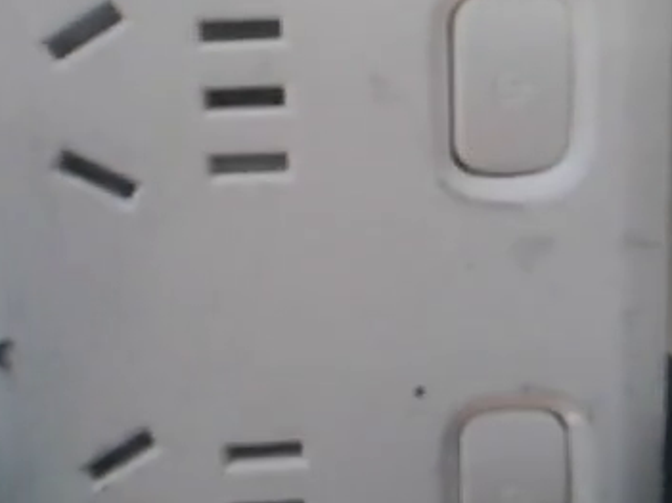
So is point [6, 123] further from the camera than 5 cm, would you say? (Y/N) Y
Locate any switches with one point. [514, 83]
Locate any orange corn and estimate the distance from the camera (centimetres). Can't see any orange corn
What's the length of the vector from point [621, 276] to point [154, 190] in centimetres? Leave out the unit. 4.3
